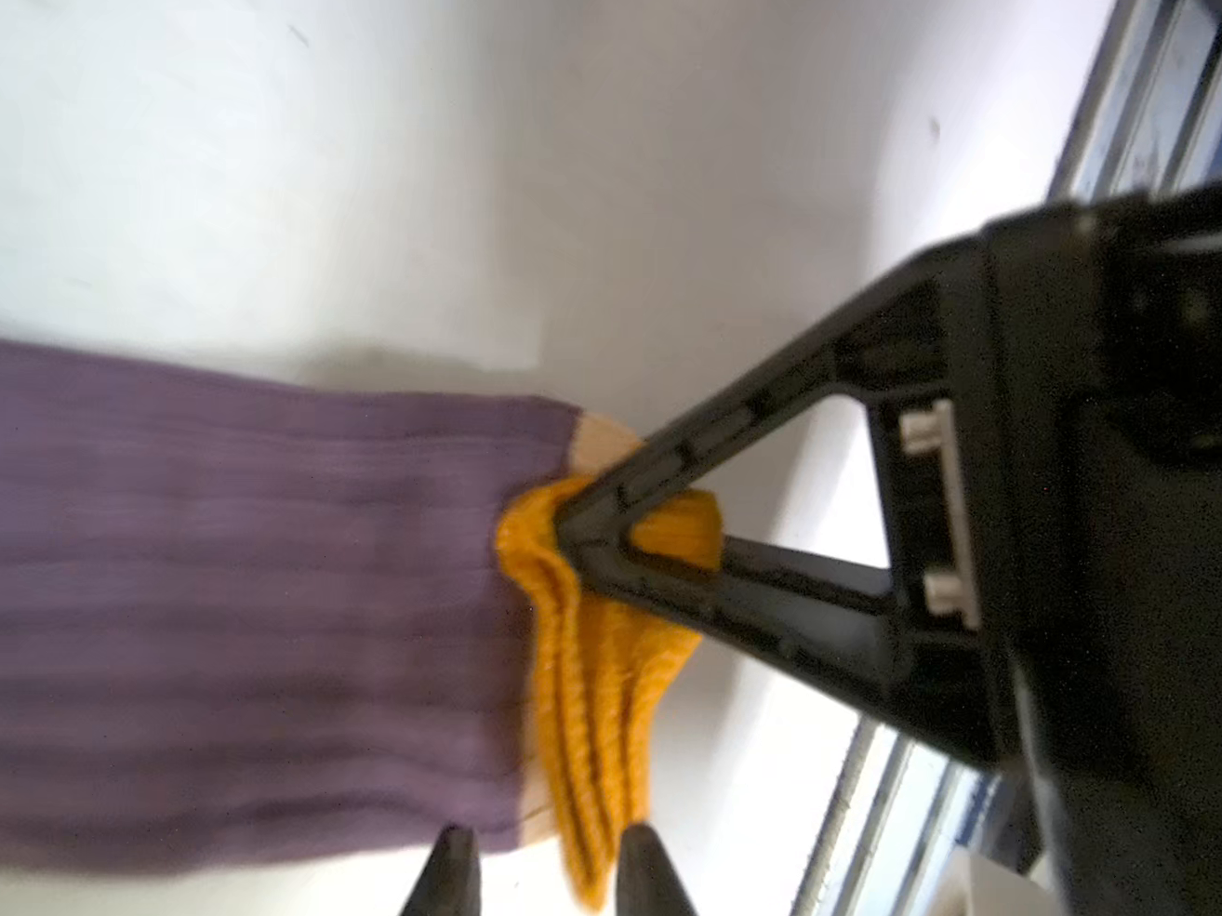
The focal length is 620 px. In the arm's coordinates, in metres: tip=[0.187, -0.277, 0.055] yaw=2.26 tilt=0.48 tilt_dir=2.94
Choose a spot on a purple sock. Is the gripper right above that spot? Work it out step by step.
Purple sock: pixel (96, 579)
Spot straight below the gripper: (472, 730)
Error right in the picture ≈ -0.063 m
Error up in the picture ≈ 0.038 m
Picture right, in the arm's axes = (cos(yaw), sin(yaw)) = (cos(2.26), sin(2.26)) = (-0.636, 0.772)
Picture up, in the arm's axes = (-sin(yaw), cos(yaw)) = (-0.772, -0.636)
Move = error right × picture right + error up × picture up = -0.063 × (-0.636, 0.772) + 0.038 × (-0.772, -0.636) = (0.011, -0.073) m
New position = tip + move = (0.187, -0.277) + (0.011, -0.073) = (0.198, -0.350) m
Length of the move = √(0.011² + (-0.073)²) = 0.074 m
Lined up (within 0.02 m)? 0.074 ≥ 0.02, so no
